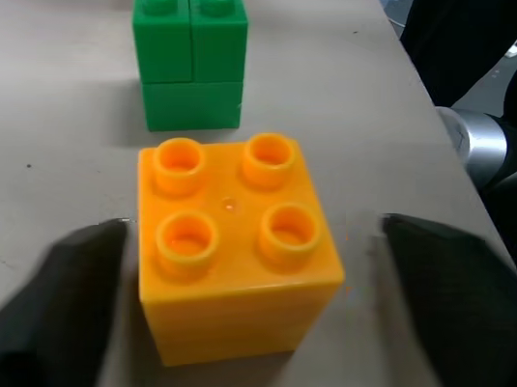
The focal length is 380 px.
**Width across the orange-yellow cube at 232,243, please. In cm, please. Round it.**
3 centimeters.

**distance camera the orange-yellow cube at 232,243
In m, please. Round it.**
0.07 meters.

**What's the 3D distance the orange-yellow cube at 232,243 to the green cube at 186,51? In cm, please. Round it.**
6 centimeters.

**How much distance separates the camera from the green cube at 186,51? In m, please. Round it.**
0.10 meters.

